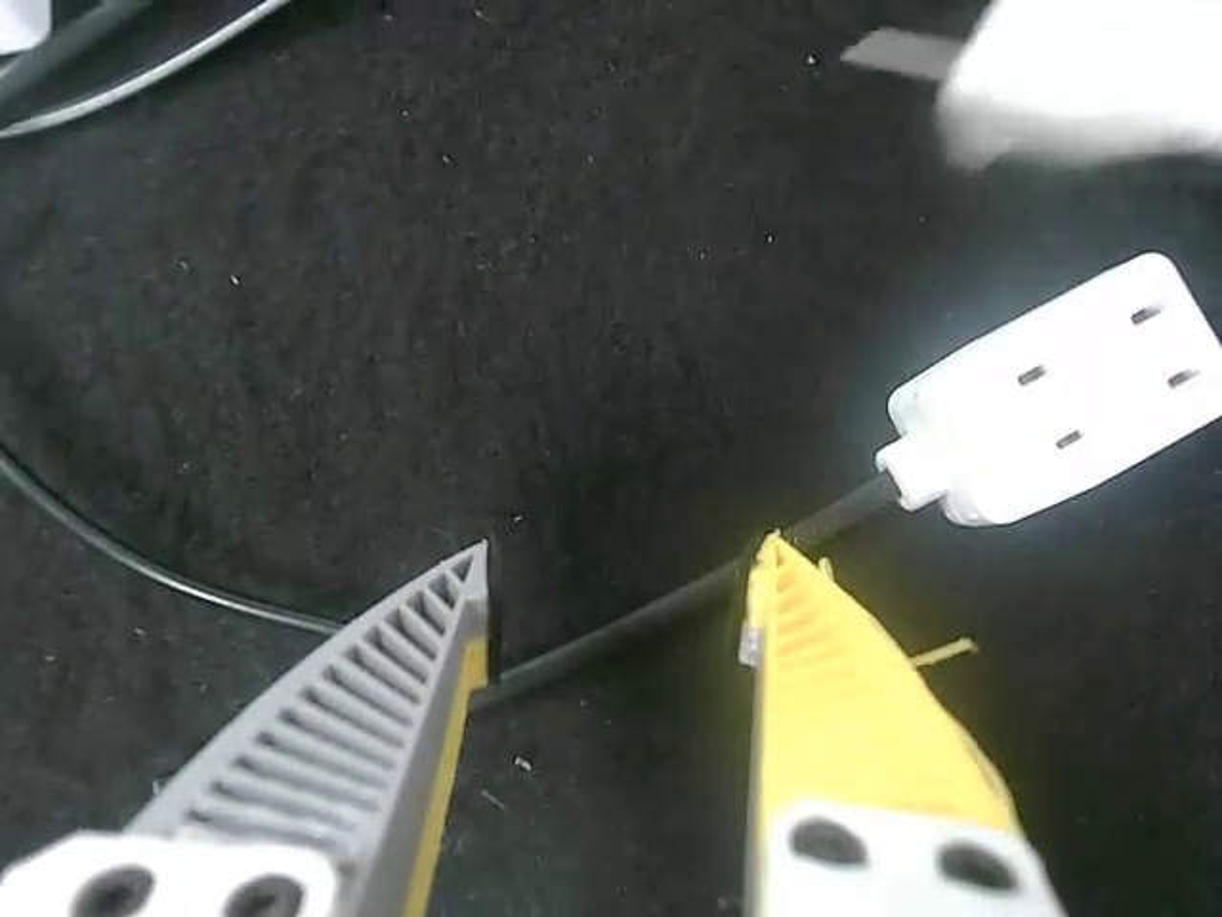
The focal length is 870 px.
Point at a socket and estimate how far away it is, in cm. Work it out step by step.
Pixel: (1060, 423)
Edges: (898, 485), (1207, 322)
Size in pixels = sqrt((1207 - 898)^2 + (485 - 322)^2) = 349 px
Physical size: about 5.6 cm
Distance = focal length * physical size / size in pixels = 870 * 5.6 / 349 = 14.0 cm
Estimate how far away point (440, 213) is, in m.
0.163
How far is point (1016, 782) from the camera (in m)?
0.147
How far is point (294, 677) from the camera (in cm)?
9.3
